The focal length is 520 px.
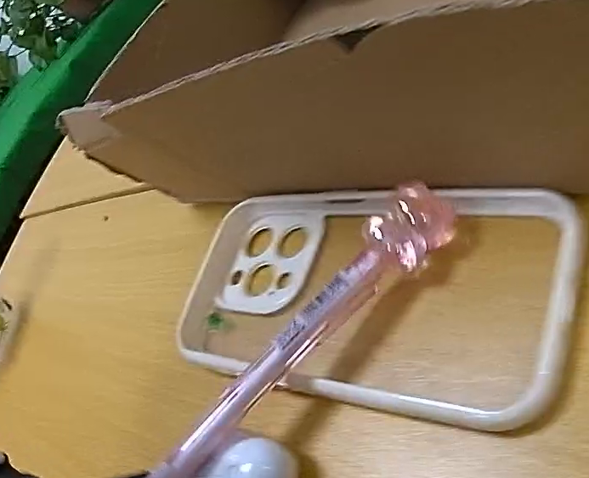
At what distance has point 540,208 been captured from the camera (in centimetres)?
14.8

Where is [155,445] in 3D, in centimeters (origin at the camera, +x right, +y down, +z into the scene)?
(-6.2, 8.4, 20.4)

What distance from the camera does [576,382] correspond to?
117mm

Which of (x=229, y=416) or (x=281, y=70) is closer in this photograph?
(x=281, y=70)

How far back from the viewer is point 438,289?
160 millimetres

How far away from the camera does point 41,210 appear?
48.5cm

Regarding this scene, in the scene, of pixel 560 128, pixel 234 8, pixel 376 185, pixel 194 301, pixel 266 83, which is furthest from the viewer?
pixel 234 8

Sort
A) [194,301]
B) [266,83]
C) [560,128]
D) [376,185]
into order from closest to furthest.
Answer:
[560,128] → [266,83] → [376,185] → [194,301]

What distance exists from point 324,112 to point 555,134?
6.4 centimetres

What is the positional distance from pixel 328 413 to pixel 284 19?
26.3 cm

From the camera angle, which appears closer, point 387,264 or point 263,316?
point 387,264

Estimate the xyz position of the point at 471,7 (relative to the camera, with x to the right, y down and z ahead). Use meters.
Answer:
(0.032, -0.047, 0.092)

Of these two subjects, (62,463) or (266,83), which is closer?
(266,83)

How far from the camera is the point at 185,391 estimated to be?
0.683 ft

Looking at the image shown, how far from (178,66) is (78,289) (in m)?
0.16

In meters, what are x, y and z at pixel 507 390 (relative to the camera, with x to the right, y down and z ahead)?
(0.057, 0.040, 0.127)

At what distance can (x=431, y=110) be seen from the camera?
13.1cm

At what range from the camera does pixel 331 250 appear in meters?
0.20

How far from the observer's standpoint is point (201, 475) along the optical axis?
153 mm

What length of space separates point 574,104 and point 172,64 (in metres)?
0.22

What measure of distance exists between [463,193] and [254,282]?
9.5 centimetres

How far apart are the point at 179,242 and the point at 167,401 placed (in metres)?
0.09

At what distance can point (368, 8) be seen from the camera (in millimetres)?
276
